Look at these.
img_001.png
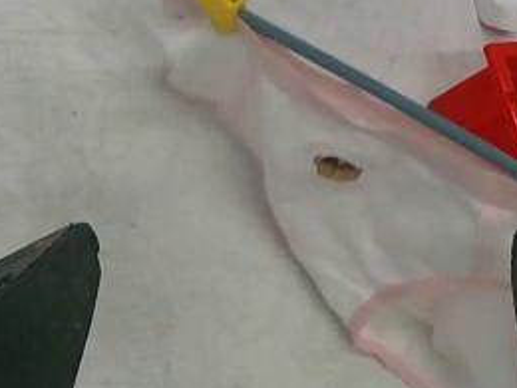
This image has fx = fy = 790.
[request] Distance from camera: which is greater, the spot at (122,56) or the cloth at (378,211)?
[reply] The spot at (122,56)
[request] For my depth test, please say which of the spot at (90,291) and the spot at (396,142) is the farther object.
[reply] The spot at (396,142)
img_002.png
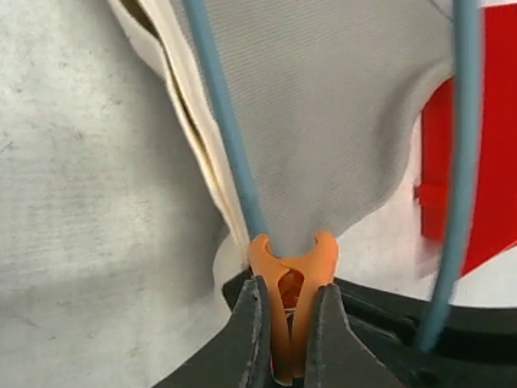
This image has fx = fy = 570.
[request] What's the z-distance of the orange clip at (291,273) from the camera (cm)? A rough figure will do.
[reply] 15 cm
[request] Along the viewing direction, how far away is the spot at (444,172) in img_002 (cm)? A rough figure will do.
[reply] 36 cm
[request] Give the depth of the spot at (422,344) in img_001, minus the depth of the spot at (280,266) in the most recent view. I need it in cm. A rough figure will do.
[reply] 28 cm
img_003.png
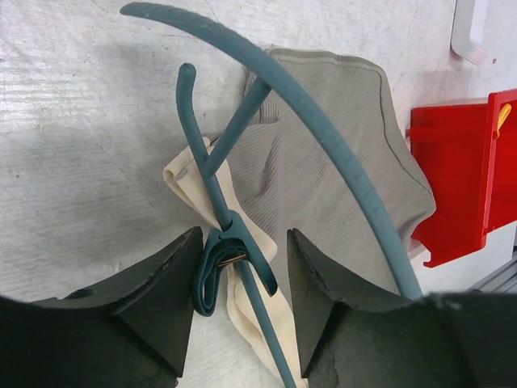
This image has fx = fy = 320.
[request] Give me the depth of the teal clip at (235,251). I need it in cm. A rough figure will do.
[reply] 15 cm
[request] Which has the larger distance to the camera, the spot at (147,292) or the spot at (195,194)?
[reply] The spot at (195,194)
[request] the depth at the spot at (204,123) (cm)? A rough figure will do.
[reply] 20 cm
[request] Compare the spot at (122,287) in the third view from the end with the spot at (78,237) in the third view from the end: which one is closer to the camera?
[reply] The spot at (78,237) in the third view from the end
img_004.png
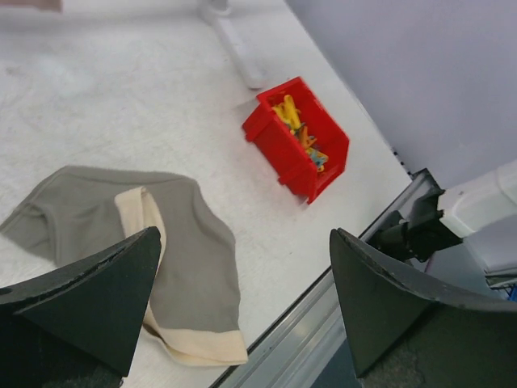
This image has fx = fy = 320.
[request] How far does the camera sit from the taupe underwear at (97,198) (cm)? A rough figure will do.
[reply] 37 cm
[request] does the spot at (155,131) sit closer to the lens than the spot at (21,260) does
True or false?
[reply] False
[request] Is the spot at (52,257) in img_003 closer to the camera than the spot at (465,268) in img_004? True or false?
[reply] True
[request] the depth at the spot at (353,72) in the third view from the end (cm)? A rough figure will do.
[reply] 31 cm
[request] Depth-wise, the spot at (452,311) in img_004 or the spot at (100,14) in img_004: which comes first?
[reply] The spot at (452,311) in img_004
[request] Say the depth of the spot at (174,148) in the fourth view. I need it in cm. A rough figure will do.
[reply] 45 cm
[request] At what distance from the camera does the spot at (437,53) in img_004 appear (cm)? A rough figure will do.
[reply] 66 cm
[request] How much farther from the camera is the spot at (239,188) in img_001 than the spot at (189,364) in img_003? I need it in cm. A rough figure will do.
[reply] 21 cm
